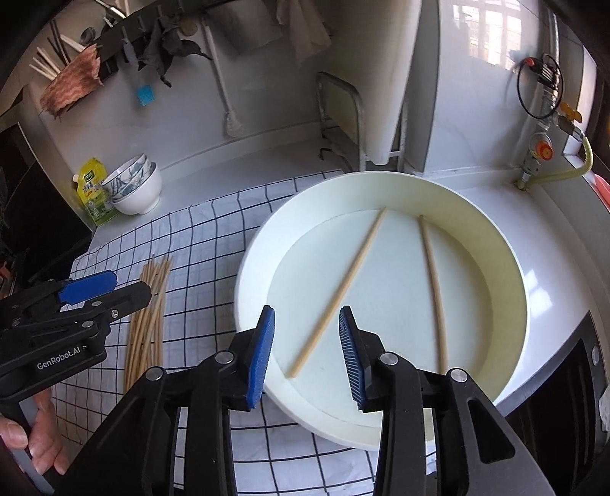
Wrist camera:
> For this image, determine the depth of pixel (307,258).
Roughly 27.5 cm
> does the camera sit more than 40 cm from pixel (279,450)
No
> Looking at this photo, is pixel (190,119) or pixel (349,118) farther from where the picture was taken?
Pixel (190,119)
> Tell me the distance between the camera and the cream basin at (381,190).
Roughly 28.1 cm
